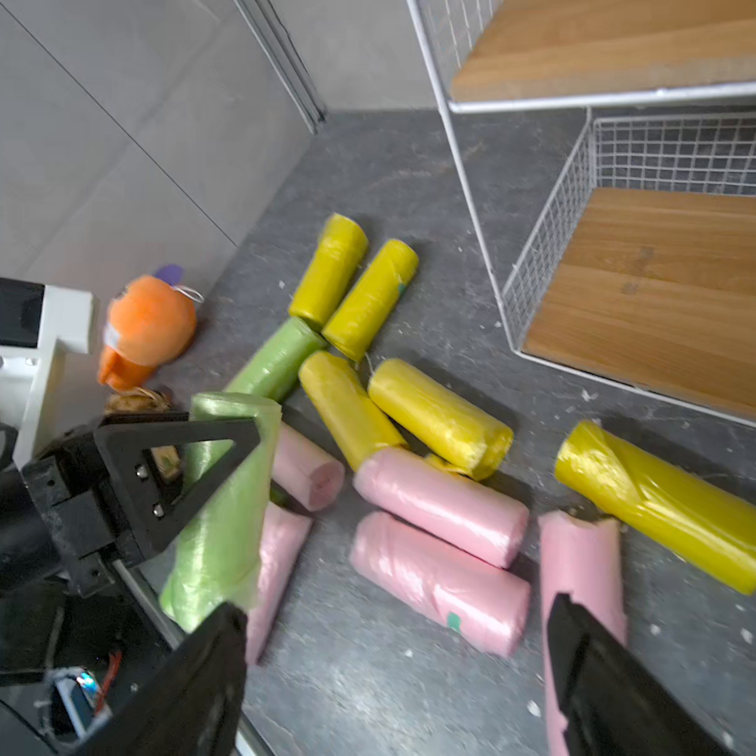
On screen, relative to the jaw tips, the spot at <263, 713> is lower.
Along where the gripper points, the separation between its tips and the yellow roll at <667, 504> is 14.9 cm.
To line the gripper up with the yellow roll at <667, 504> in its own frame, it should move 16.7 cm to the right and 10.1 cm down.
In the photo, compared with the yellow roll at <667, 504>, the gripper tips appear lower.
